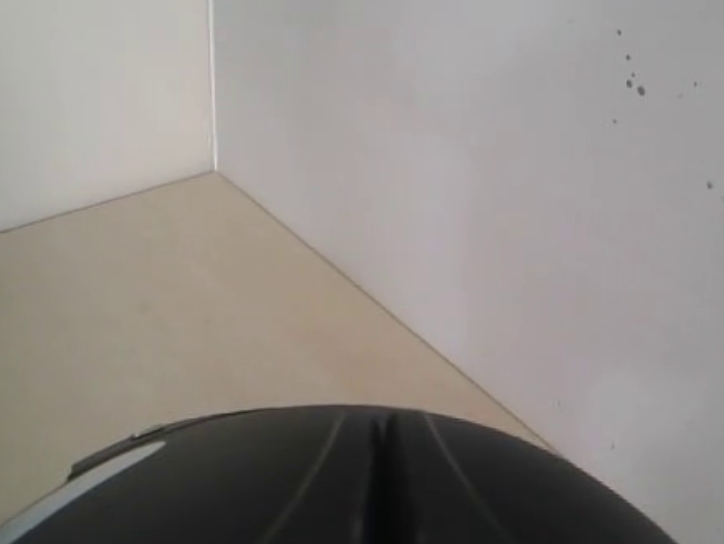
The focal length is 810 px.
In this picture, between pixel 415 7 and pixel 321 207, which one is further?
pixel 321 207

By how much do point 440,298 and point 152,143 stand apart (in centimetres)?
35.5

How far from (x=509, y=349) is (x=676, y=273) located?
169 mm

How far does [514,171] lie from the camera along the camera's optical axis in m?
0.556

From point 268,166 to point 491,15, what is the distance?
0.347m

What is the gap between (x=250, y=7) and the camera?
743 millimetres

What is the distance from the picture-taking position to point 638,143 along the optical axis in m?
0.471

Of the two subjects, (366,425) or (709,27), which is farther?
(709,27)

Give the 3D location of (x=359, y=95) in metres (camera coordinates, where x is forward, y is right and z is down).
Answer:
(0.661, -0.002, -0.144)

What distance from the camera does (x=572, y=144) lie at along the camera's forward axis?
0.509m

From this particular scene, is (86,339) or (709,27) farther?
(86,339)

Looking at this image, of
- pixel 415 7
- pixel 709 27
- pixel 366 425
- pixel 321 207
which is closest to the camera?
pixel 366 425

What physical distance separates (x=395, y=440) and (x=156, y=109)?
0.759 metres

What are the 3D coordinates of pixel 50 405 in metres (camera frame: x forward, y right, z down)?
(0.619, -0.231, 0.099)

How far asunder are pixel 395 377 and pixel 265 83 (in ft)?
1.007

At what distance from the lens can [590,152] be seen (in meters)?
0.500

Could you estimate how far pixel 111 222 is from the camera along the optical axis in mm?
815

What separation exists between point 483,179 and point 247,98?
1.038ft

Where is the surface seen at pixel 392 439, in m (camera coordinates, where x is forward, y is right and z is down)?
(0.107, 0.004, 0.022)

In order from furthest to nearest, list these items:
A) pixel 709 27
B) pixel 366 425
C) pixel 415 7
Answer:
pixel 415 7, pixel 709 27, pixel 366 425

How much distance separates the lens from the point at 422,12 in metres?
0.574

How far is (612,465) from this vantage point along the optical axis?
58.0cm

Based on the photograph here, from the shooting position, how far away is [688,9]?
16.61 inches
